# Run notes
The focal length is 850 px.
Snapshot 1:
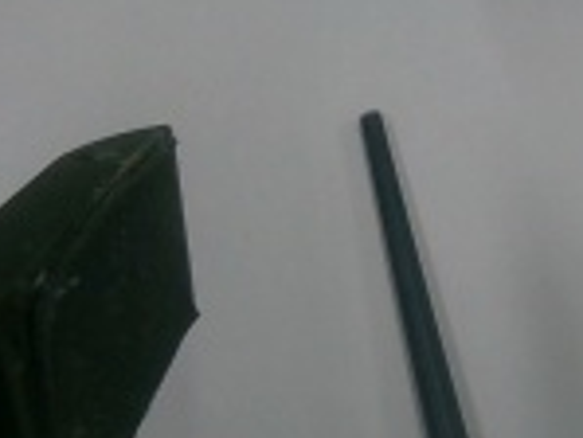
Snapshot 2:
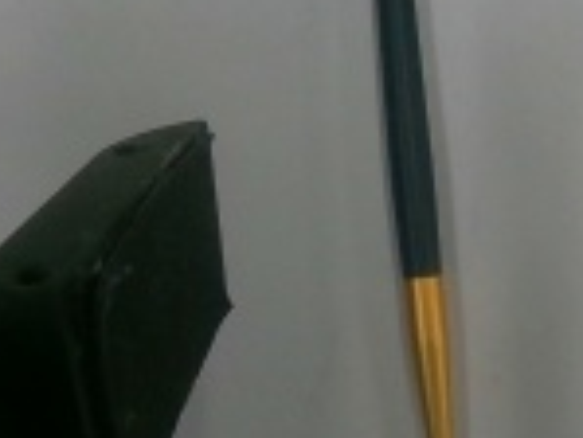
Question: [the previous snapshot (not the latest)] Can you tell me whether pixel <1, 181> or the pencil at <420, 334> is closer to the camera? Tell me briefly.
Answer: The pencil at <420, 334>, it seems.

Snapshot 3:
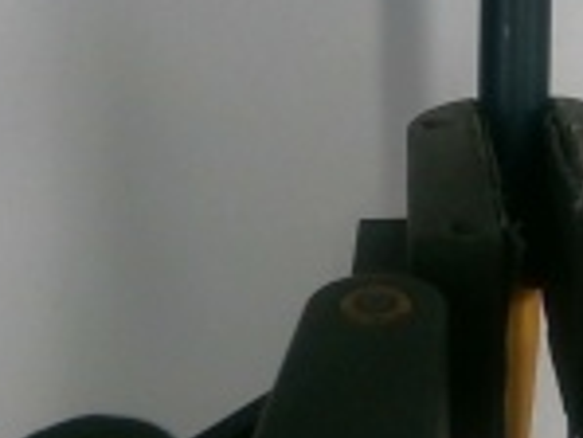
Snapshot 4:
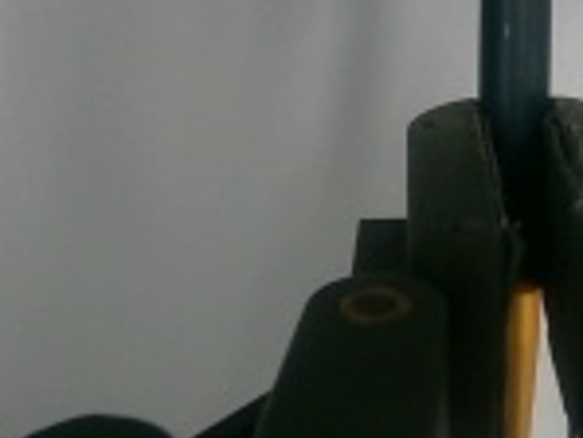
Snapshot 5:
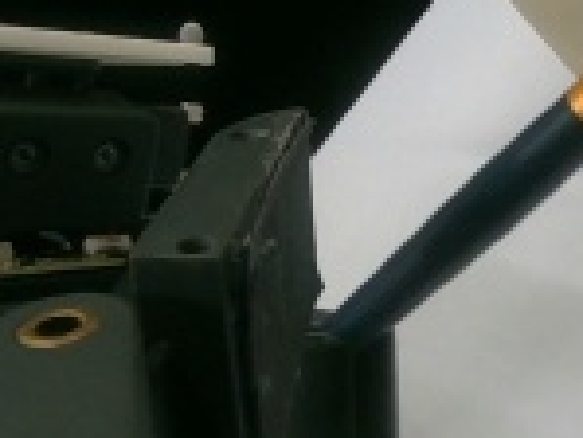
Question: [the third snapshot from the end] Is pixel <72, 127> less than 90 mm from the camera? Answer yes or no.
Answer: No.

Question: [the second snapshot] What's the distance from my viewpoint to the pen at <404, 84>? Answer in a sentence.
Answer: That's 158 mm.

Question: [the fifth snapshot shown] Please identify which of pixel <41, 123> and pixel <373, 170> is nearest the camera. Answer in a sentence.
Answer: Pixel <41, 123> is nearer the lens.

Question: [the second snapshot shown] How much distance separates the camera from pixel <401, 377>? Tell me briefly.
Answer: Around 166 mm.

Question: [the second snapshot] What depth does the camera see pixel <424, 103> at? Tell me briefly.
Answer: Close to 159 mm.

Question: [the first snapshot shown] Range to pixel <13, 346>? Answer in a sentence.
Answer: The depth is 73 mm.

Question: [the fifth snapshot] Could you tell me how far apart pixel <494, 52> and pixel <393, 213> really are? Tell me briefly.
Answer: 103 mm or so.

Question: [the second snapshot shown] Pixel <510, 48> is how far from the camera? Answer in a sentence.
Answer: It's about 159 mm away.

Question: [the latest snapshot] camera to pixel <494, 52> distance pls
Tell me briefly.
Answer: Looks like 425 mm.

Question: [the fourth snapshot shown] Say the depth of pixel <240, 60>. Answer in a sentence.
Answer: I'd say 160 mm.

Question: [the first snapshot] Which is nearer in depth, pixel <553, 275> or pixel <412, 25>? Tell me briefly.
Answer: Should be pixel <553, 275>.

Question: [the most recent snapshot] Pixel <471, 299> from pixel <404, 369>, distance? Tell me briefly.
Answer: Straight line: 36 mm.

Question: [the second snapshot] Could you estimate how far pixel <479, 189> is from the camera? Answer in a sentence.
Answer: I'd estimate 161 mm.

